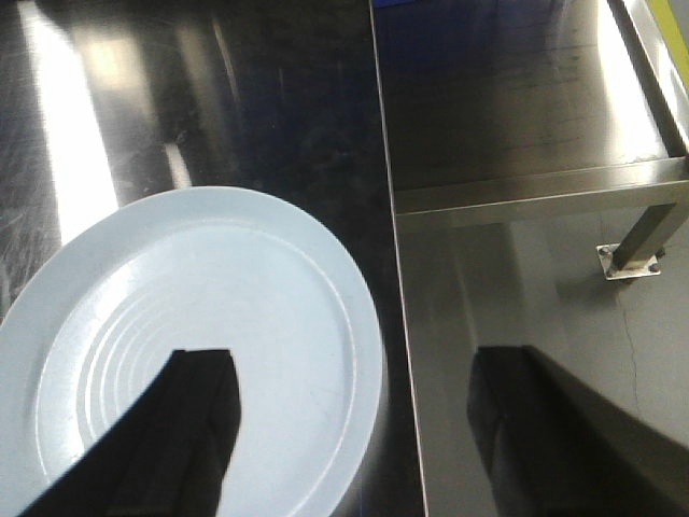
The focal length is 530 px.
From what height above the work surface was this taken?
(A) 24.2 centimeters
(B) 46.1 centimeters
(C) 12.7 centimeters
A
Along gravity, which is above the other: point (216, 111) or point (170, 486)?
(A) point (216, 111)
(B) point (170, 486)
B
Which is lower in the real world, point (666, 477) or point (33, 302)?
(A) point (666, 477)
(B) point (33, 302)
B
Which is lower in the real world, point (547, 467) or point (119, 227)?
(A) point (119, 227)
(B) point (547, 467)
A
